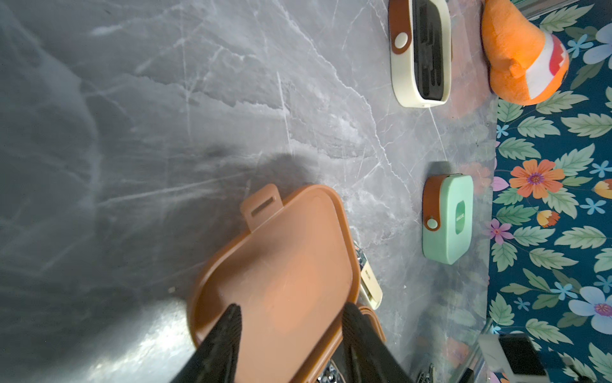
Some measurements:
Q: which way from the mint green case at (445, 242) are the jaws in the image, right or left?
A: left
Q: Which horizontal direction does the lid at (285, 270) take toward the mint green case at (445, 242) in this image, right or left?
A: right
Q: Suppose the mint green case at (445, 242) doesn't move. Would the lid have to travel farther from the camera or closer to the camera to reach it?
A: farther
